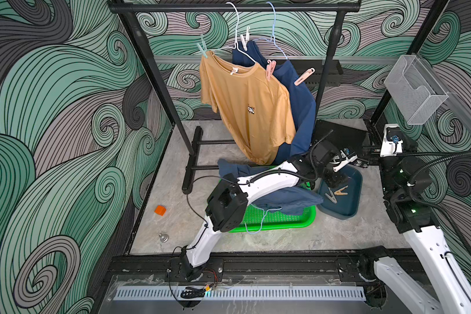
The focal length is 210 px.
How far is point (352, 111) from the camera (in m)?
1.23
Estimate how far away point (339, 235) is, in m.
0.83
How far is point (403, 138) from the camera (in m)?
0.63
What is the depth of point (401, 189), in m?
0.49
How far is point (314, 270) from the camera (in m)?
0.76
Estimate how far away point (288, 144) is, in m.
0.74
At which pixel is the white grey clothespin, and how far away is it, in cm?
(332, 196), 91.8 cm
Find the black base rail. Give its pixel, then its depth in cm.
(267, 269), 76.2 cm
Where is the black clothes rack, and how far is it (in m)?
(191, 167), 0.988 m
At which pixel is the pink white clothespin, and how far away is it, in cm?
(301, 78), 59.7 cm
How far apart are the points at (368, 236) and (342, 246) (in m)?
0.12
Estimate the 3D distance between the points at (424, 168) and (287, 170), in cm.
31.1
